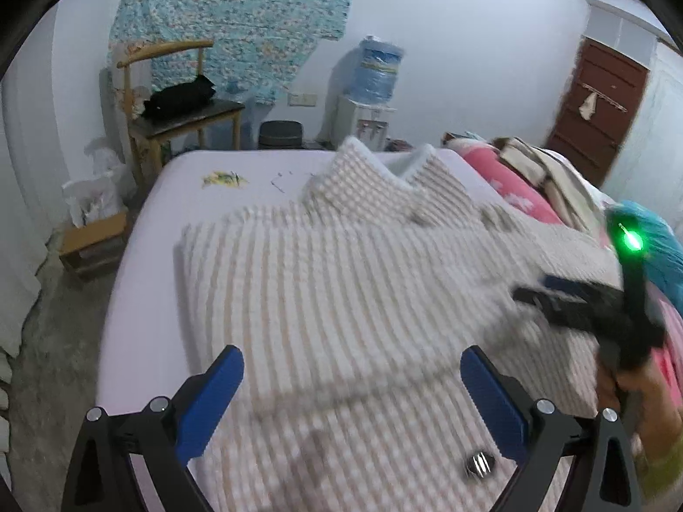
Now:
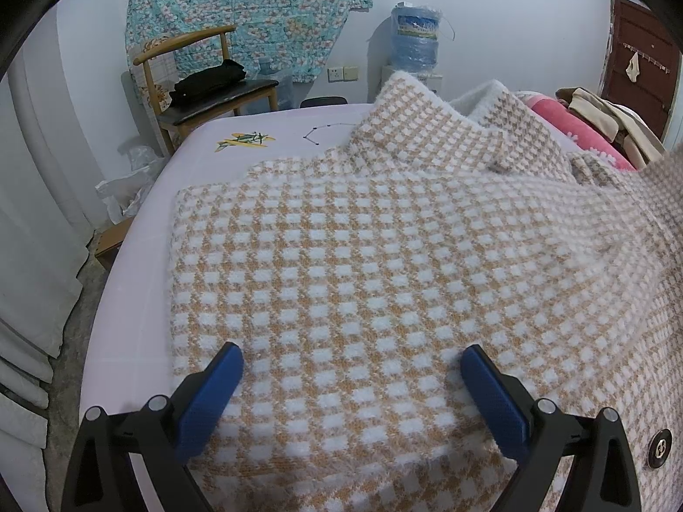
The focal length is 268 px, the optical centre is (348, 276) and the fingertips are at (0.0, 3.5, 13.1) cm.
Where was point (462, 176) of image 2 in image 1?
[384, 228]
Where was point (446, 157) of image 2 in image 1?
[375, 212]
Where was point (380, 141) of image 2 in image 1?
[330, 199]
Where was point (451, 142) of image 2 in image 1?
[381, 200]
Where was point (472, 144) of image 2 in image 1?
[398, 201]
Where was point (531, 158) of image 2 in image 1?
[445, 210]
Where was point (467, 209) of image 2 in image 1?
[383, 253]
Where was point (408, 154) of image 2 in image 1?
[348, 210]
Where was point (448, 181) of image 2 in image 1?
[373, 232]
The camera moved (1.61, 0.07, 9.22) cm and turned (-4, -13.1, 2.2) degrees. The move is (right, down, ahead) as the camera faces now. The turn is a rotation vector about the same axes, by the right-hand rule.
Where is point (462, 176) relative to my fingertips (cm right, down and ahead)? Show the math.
Match in image 1: (384, 228)
Lens distortion: too large to triangulate
Depth: about 18.5 cm
Right of the camera: about 8.9 cm
Down from the camera: about -7.8 cm
From the fingertips = (right, down, depth) - fingertips = (8.9, -7.8, 18.5) - (0.0, 3.5, 13.1) = (8.9, -11.3, 5.4) cm
Between the fingers? no
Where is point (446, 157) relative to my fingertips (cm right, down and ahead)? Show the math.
Match in image 1: (375, 212)
Lens distortion: too large to triangulate
Depth: about 19.9 cm
Right of the camera: about 8.2 cm
Down from the camera: about -10.0 cm
From the fingertips = (right, down, depth) - fingertips = (8.2, -10.0, 19.9) - (0.0, 3.5, 13.1) = (8.2, -13.5, 6.8) cm
Between the fingers? no
